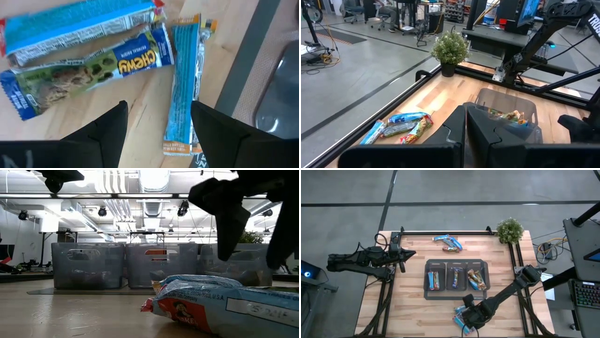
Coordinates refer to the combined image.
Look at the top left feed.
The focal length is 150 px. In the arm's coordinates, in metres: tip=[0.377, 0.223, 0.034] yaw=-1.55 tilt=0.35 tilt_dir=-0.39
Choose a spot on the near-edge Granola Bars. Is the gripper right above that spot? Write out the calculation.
Near-edge Granola Bars: pixel (88, 70)
Spot straight below the gripper: (153, 100)
Gap right in the picture ≈ -0.054 m
Gap up in the picture ≈ 0.028 m
Picture right, in the arm's axes = (cos(yaw), sin(yaw)) = (cos(-1.55), sin(-1.55)) = (0.021, -1.000)
Picture up, in the arm's axes = (-sin(yaw), cos(yaw)) = (1.000, 0.021)
Move = gap right × picture right + gap up × picture up = -0.054 × (0.021, -1.000) + 0.028 × (1.000, 0.021) = (0.027, 0.055) m
Target = tip + move = (0.377, 0.223) + (0.027, 0.055) = (0.404, 0.278) m
Length of the move = √(0.027² + 0.055²) = 0.061 m
Lined up (within 0.02 m)? 0.061 ≥ 0.02, so no
